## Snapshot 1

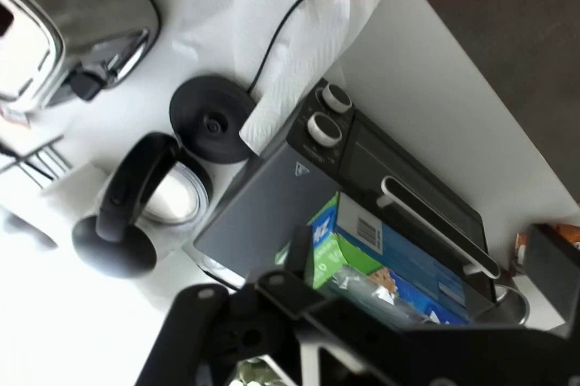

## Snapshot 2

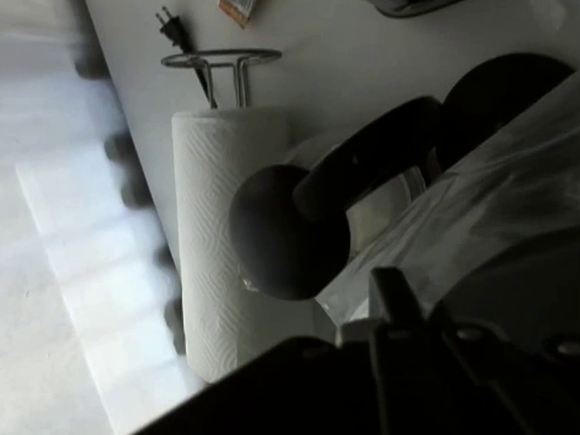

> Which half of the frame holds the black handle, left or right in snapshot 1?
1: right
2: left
2
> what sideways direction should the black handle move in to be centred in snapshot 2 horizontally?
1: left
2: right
1
